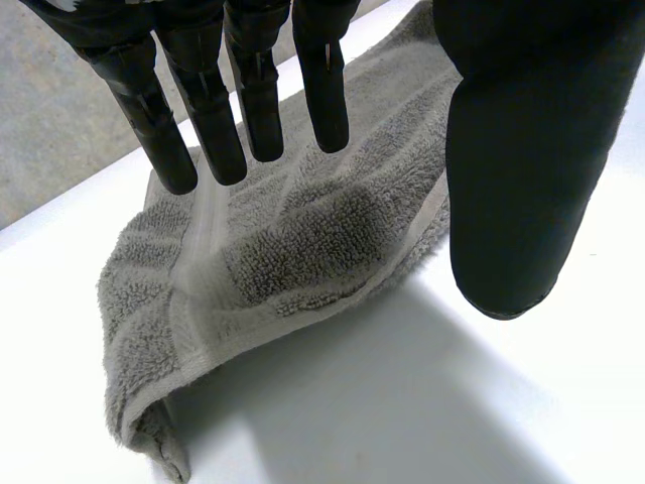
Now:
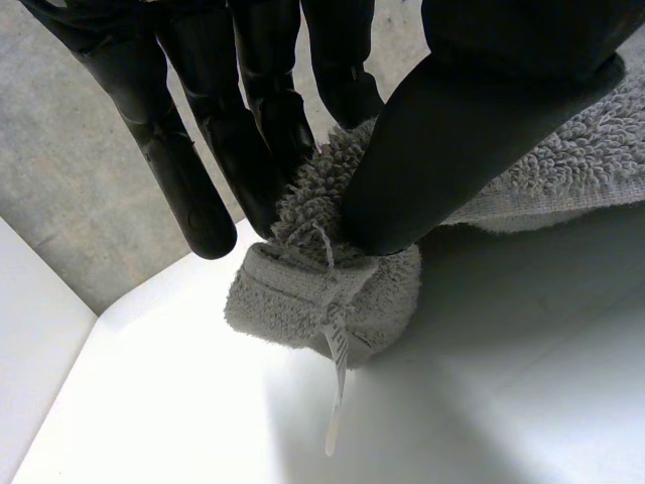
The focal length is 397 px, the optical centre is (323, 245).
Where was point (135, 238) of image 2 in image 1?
[5, 172]
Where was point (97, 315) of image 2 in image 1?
out of view
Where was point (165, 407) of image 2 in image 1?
[22, 318]
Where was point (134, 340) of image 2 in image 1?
[2, 269]
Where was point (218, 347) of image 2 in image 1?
[79, 265]
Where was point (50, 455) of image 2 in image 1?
out of view
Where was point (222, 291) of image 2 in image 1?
[92, 219]
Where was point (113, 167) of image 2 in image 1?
out of view
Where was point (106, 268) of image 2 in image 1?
out of view
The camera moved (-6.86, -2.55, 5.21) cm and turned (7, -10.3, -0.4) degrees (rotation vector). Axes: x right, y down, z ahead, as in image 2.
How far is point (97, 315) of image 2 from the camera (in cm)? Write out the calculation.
In image 1: out of view, so can't triangulate
Depth by eye: about 65.3 cm
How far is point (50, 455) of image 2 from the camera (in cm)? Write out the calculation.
In image 1: out of view, so can't triangulate
Depth by eye: about 34.4 cm
